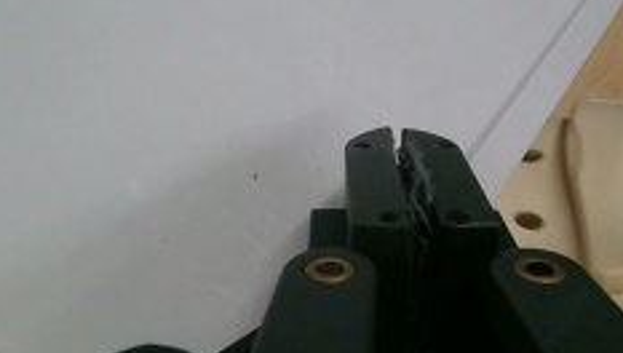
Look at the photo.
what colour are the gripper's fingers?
black
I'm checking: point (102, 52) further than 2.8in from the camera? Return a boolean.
True
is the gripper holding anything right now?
no, nothing that i can see
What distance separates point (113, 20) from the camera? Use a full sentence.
The camera sees point (113, 20) at a depth of 4.4in.
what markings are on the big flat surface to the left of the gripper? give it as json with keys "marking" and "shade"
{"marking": "small speck", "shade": "dark"}
